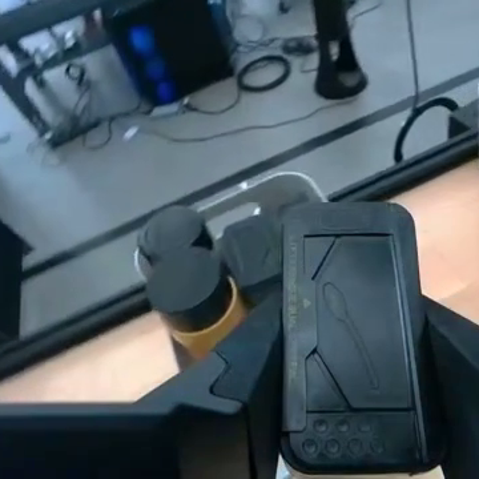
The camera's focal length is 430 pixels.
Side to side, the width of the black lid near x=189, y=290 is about 41 millimetres.
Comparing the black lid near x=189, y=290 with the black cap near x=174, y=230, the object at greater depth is the black cap.
